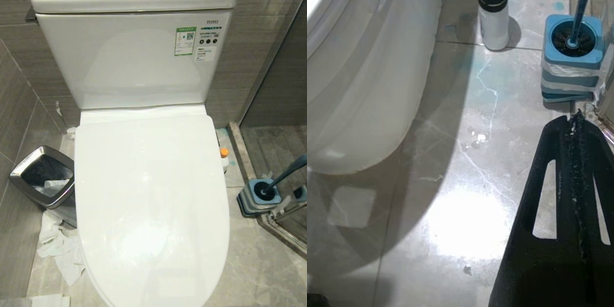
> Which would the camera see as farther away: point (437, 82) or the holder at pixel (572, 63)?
point (437, 82)
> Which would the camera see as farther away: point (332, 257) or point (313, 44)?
point (332, 257)
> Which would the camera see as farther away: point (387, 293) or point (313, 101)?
point (387, 293)
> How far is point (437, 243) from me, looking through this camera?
around 27.6 inches
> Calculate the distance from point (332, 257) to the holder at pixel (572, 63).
around 21.5 inches
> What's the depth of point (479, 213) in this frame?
around 27.8 inches
